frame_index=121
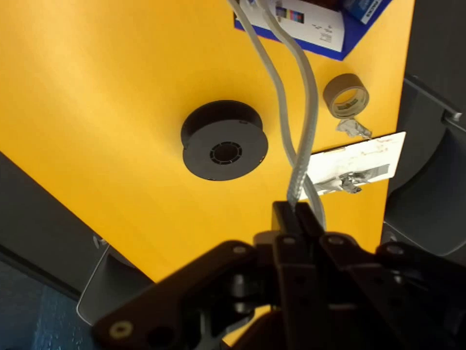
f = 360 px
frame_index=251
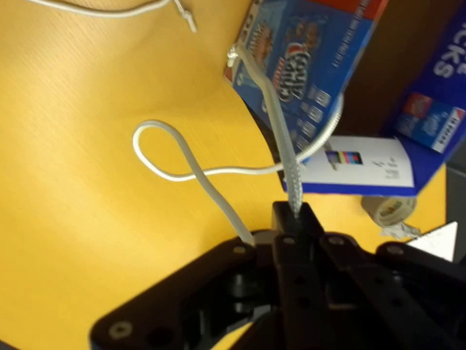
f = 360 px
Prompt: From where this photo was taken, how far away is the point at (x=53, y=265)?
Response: 59.7 centimeters.

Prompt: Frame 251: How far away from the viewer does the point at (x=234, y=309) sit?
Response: 12.2 centimeters.

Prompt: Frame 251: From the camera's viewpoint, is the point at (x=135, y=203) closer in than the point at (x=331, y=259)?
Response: No.

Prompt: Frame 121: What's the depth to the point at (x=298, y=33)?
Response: 46.2 centimeters.

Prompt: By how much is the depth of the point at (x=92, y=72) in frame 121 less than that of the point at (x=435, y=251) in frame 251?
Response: 19.7 centimeters.

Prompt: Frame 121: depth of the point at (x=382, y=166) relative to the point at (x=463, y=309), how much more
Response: 95.7 centimeters.

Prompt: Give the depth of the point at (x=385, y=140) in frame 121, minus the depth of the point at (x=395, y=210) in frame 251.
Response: 26.1 centimeters.

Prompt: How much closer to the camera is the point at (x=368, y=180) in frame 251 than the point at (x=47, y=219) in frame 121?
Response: 216.7 centimeters.

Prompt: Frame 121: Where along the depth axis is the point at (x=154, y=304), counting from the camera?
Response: 9.4 centimeters.

